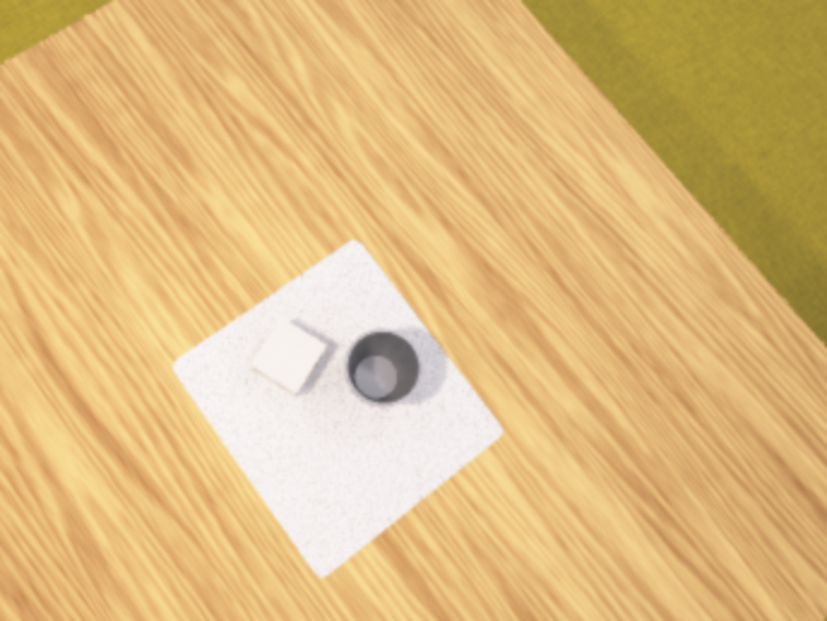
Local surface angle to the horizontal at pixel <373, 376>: 1 deg
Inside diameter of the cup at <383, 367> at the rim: 3 inches
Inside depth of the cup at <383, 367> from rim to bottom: 3 inches
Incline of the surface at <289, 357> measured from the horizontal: 0 deg
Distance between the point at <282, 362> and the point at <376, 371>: 5 inches
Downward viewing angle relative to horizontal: 73 deg
